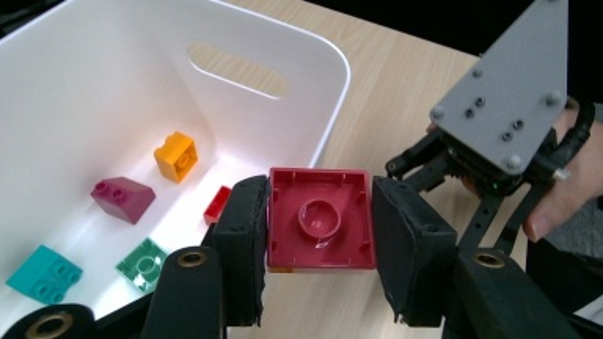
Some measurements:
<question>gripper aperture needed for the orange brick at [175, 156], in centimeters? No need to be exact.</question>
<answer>approximately 4 cm</answer>
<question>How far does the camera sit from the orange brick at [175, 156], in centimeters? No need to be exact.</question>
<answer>approximately 29 cm</answer>
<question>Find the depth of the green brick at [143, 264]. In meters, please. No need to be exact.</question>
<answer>approximately 0.25 m</answer>
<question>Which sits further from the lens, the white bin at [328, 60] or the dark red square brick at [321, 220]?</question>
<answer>the white bin</answer>
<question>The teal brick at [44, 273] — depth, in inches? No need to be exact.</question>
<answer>approximately 9 in</answer>
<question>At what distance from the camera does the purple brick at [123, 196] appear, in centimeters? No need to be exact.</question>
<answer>approximately 26 cm</answer>
